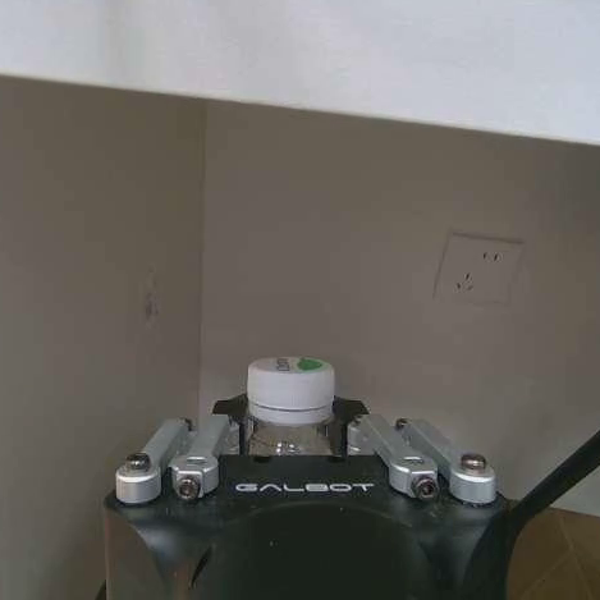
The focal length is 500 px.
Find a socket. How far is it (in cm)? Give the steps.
Location: (480, 269)
Edges: (439, 264), (516, 276)
Size in pixels = √((516 - 439)² + (276 - 264)²) = 78 px
Physical size ≈ 8.6 cm
Distance from the camera = focal length · physical size / size in pixels = 500 · 8.6 / 78 = 55.1 cm
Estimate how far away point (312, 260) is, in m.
0.578
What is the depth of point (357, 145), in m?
0.522
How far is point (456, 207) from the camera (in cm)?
53.5
